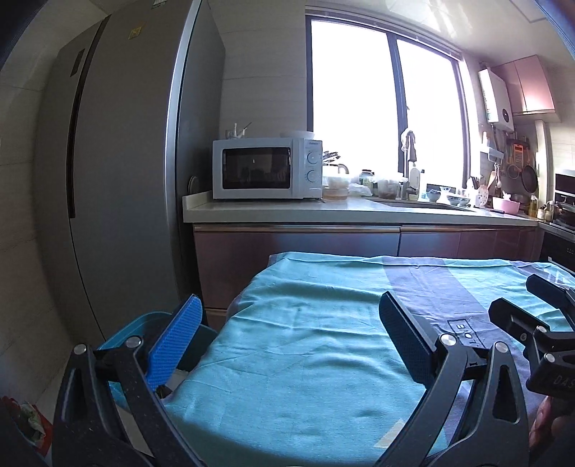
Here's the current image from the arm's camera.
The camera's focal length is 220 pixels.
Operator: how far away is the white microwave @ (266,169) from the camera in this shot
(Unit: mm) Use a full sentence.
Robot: The photo places the white microwave @ (266,169) at a depth of 852 mm.
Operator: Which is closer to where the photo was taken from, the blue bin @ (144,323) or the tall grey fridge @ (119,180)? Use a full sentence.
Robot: Of the blue bin @ (144,323) and the tall grey fridge @ (119,180), the camera is closer to the blue bin.
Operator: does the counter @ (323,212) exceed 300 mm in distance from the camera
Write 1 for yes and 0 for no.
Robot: 1
